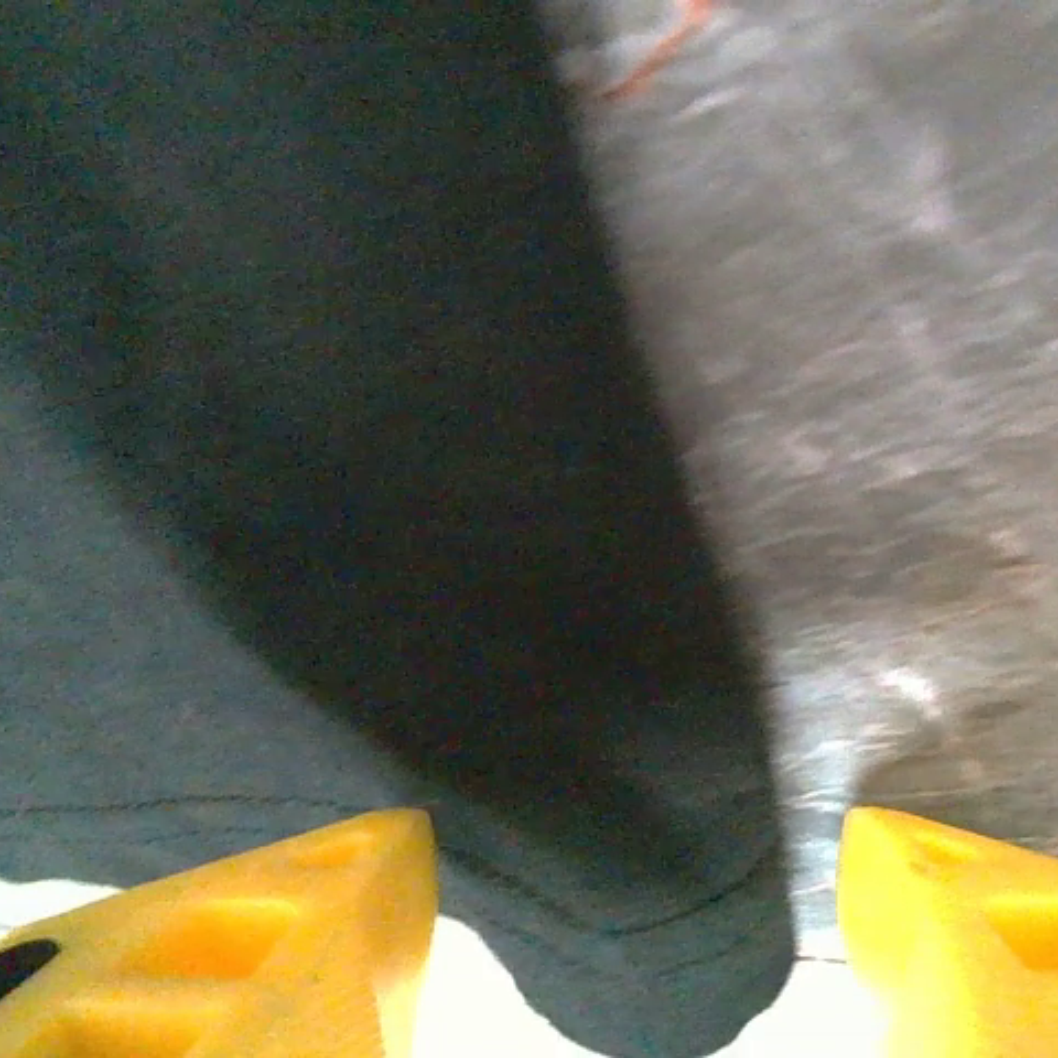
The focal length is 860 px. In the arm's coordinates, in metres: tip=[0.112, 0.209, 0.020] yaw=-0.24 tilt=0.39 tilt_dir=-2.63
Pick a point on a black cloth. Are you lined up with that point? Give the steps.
Black cloth: pixel (283, 254)
Spot straight below the gripper: (647, 811)
Offset right in the image ≈ -0.029 m
Offset up in the image ≈ 0.061 m
Image right, in the arm's axes = (cos(yaw), sin(yaw)) = (cos(-0.24), sin(-0.24)) = (0.971, -0.238)
Image up, in the arm's axes = (-sin(yaw), cos(yaw)) = (0.238, 0.971)
Move = offset right * image right + offset up * image up = -0.029 * (0.971, -0.238) + 0.061 * (0.238, 0.971) = (-0.014, 0.066) m
Goal = tip + move = (0.112, 0.209) + (-0.014, 0.066) = (0.098, 0.275) m
Distance to move = sqrt((-0.014)^2 + 0.066^2) = 0.067 m
Lined up (within 0.02 m)? 0.067 >= 0.02, so no
